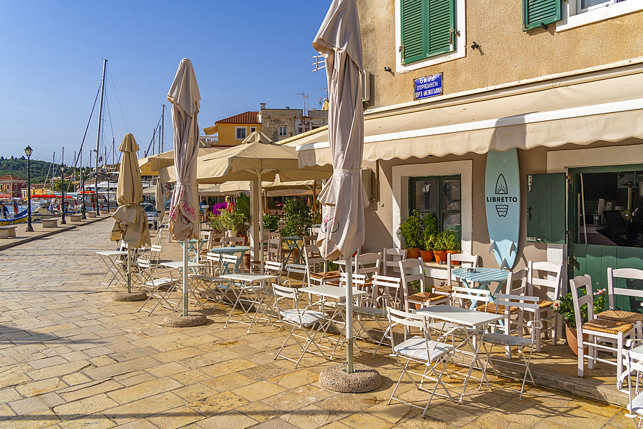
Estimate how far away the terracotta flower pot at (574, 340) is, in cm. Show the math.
Edge pixels: (576, 328), (576, 355)
Real size: about 27.8 cm
Apparent size = 355 - 328 = 27 px
Focal length: about 480 px
Depth = focal length * real size / apparent size = 480 * 27.8 / 27 = 494.2 cm
